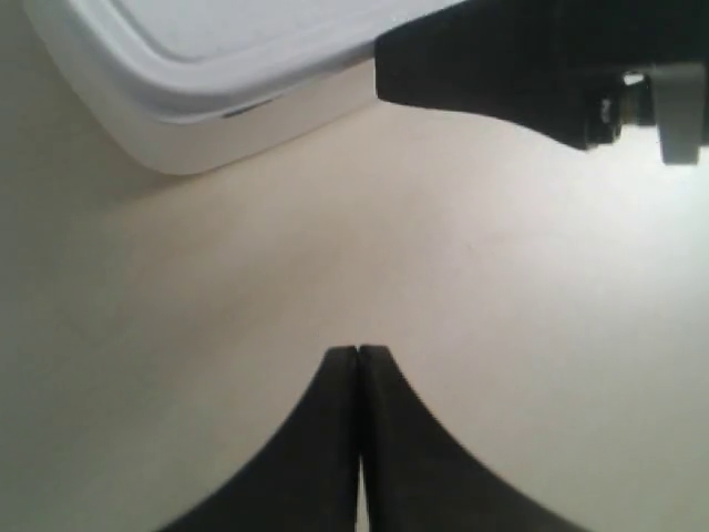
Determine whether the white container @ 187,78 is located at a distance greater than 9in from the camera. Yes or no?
No.
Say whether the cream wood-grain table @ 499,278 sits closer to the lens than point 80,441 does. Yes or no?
No.
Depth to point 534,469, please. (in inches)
8.6in.
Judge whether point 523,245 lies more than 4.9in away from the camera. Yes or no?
Yes.
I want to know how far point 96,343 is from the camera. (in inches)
7.1in.
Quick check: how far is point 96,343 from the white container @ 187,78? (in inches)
3.8in.
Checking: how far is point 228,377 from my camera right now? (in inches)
7.5in.
